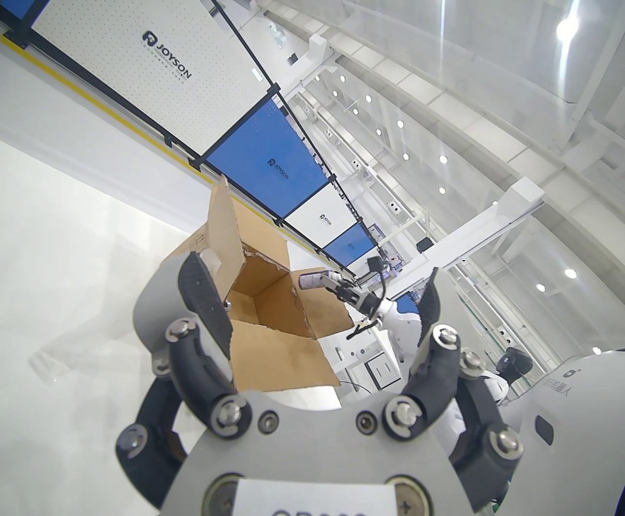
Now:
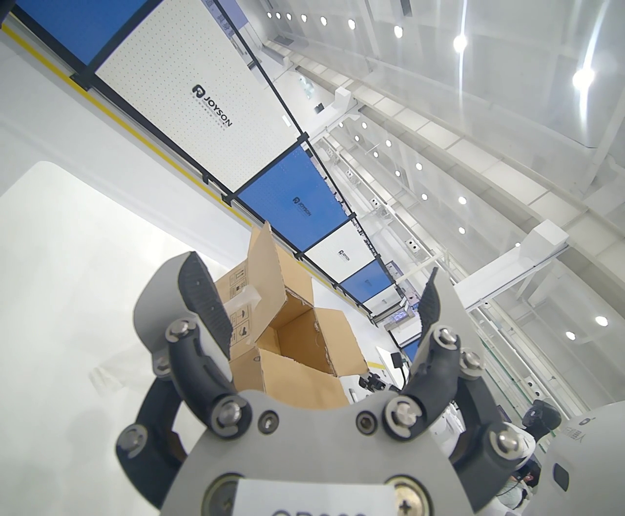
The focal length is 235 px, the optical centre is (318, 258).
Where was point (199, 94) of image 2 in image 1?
[151, 41]
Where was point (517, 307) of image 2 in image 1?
[492, 263]
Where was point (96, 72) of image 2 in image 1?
[33, 26]
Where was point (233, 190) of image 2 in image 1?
[201, 153]
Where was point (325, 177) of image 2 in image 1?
[303, 137]
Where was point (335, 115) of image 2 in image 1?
[310, 66]
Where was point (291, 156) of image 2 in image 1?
[263, 113]
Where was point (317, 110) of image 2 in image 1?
[290, 61]
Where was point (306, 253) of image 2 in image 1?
[287, 219]
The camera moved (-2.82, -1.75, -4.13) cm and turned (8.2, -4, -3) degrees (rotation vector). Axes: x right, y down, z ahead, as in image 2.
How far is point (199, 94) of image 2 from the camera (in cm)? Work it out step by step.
Same point in image 1: (151, 41)
Lens distortion: too large to triangulate
Estimated depth ≈ 188.7 cm
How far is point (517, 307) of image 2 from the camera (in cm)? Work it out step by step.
Same point in image 1: (492, 263)
Lens distortion: too large to triangulate
Estimated depth ≈ 824.0 cm
